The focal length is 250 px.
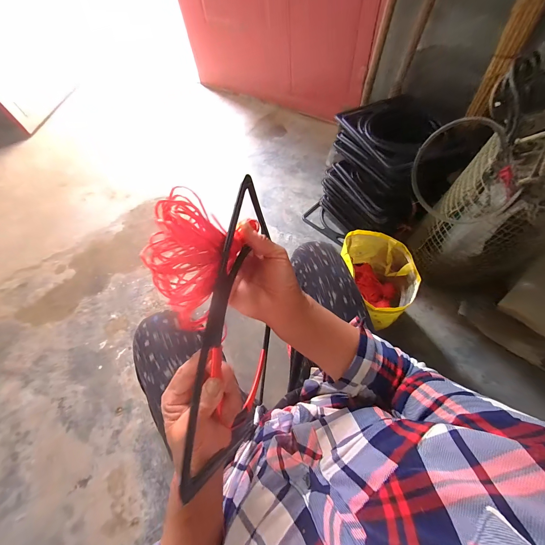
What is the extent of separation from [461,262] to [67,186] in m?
1.911

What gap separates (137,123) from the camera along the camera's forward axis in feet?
5.639

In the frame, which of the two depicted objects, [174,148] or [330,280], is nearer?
[330,280]

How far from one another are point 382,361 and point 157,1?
249.2 centimetres

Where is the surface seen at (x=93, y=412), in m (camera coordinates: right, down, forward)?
(-0.590, 0.459, 0.830)

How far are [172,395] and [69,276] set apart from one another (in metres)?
1.171

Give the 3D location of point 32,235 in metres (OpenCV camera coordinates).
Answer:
(-1.195, -0.183, 1.256)

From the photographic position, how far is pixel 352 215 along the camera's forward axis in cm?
100.6

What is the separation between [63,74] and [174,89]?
26.93 inches

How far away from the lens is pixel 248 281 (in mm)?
325

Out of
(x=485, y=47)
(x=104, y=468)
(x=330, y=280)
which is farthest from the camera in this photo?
(x=485, y=47)

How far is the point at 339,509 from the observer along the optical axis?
22.9cm

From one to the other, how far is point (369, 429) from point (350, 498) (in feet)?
0.220

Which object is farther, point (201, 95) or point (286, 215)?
point (201, 95)

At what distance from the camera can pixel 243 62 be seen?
152.7cm

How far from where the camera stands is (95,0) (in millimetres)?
1562

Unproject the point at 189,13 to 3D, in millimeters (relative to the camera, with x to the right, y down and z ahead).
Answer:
(-496, -1546, 1509)

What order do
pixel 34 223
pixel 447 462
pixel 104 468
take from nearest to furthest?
pixel 447 462 → pixel 104 468 → pixel 34 223

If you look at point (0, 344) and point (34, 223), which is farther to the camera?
point (34, 223)

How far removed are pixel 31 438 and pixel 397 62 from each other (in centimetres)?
183.2

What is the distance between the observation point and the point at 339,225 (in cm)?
111.5

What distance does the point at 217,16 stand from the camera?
1441 millimetres

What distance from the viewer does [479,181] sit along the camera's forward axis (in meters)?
0.580
